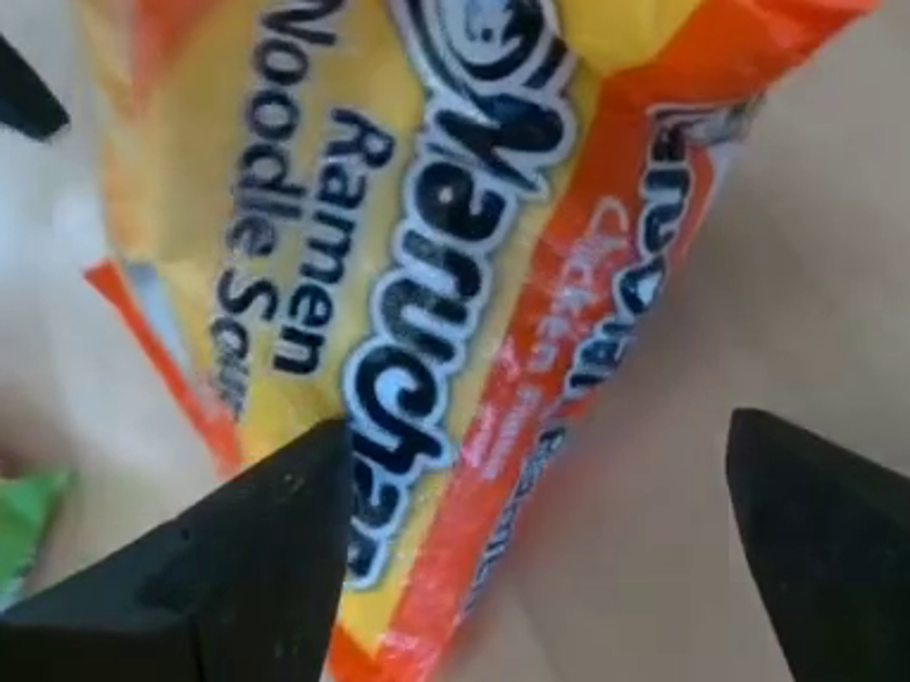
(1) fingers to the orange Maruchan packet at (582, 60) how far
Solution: 2.2 inches
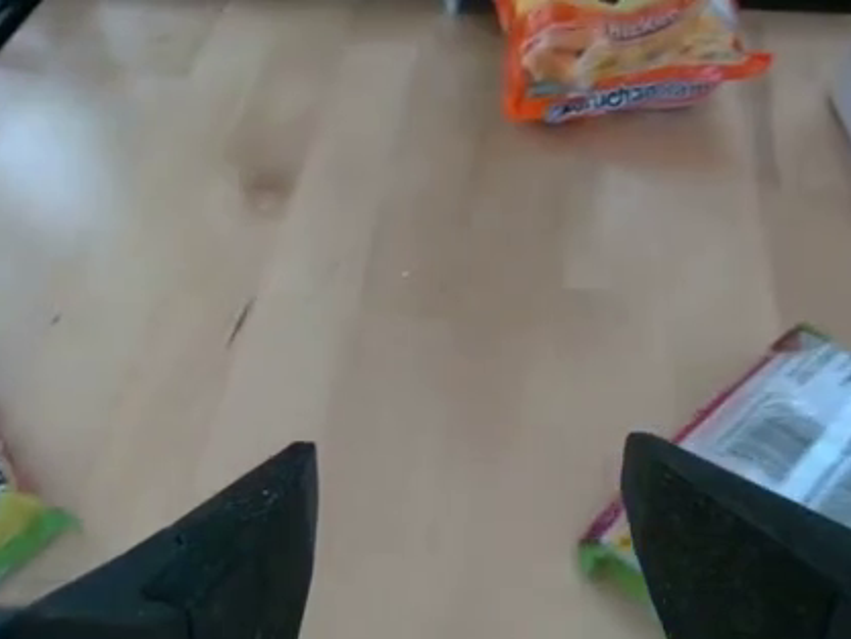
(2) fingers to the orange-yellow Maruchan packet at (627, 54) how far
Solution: 12.7 inches
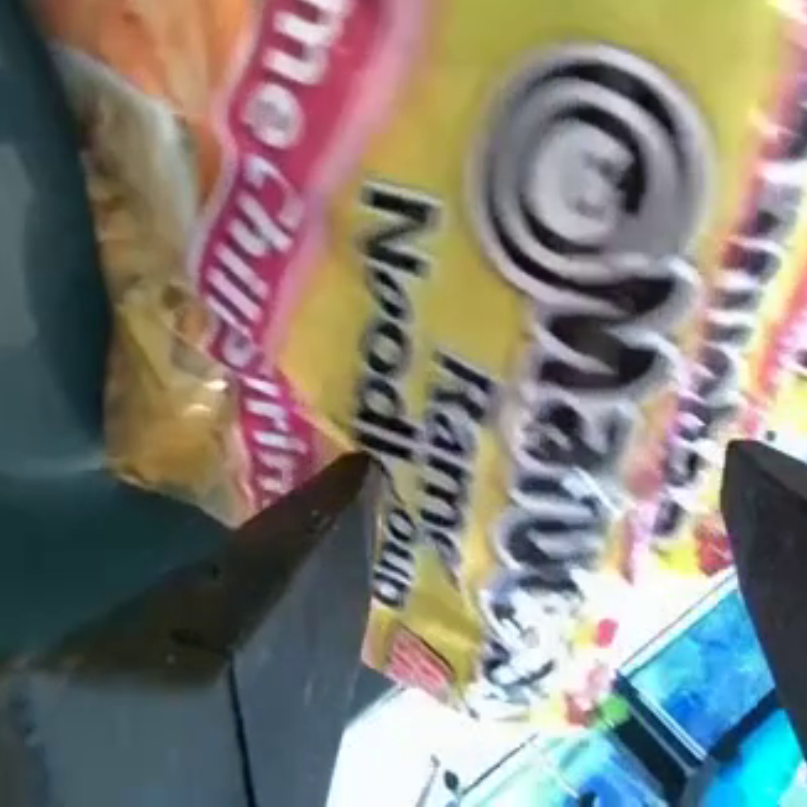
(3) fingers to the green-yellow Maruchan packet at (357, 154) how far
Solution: 2.0 inches
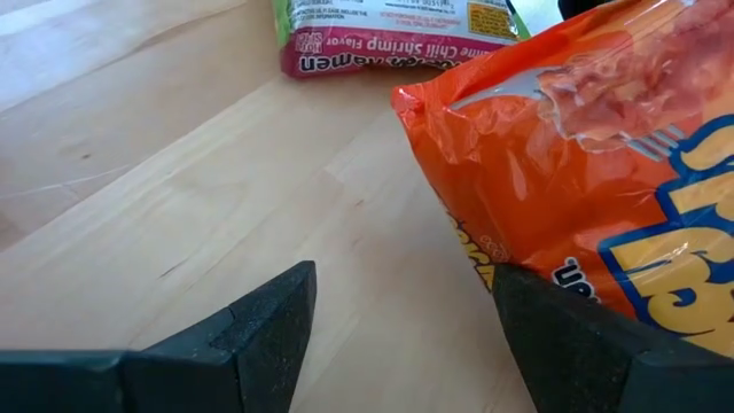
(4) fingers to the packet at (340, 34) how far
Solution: 4.4 inches
